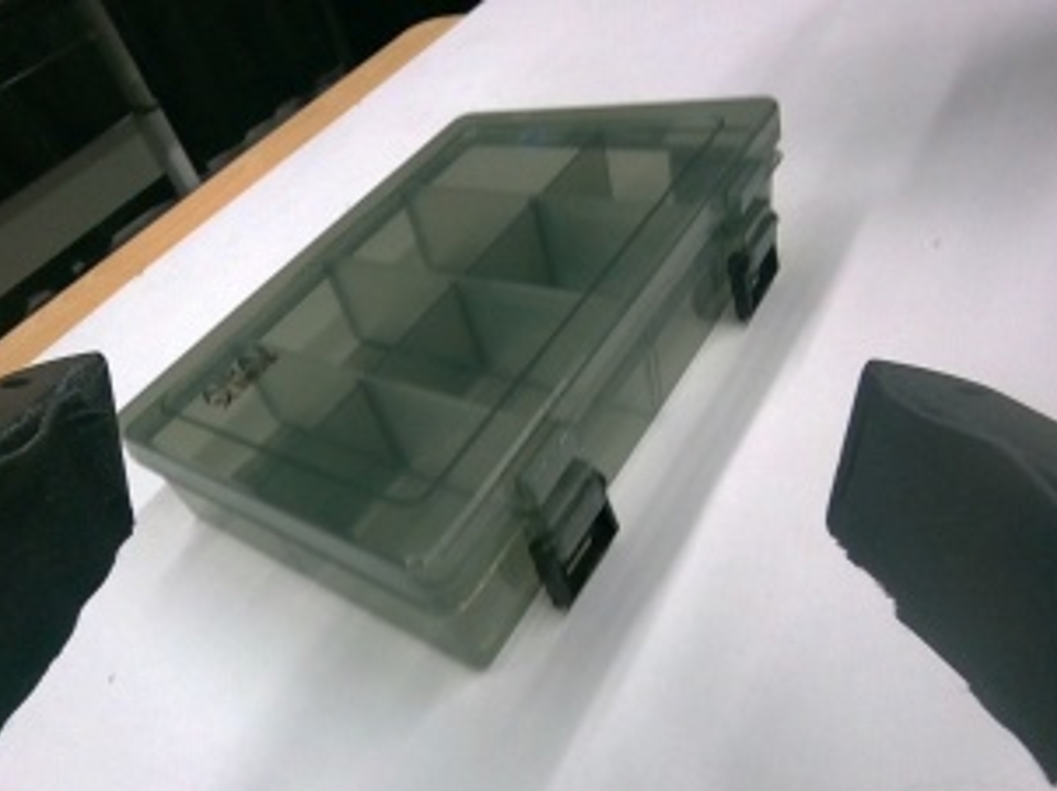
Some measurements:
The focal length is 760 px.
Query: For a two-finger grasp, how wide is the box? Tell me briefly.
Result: 0.21 m
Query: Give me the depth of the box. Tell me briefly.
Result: 0.26 m, roughly.
